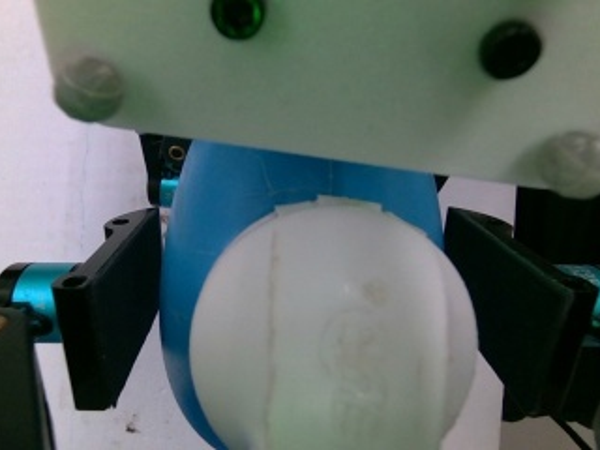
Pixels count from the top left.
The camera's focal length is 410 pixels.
Question: From where this photo was taken, how far away is the point at (x=113, y=362), in millimetres?
Answer: 78 mm

Question: Given 47 mm, is the point at (x=182, y=345) nearer the camera than that? Yes or no?
Answer: no

Question: For the point at (x=113, y=359) and the point at (x=141, y=109), how much farther from the camera is the first, in millimetres?
Answer: 30 mm

Question: What's the range from the camera to the point at (x=150, y=261), in millimetres?
Answer: 100 mm

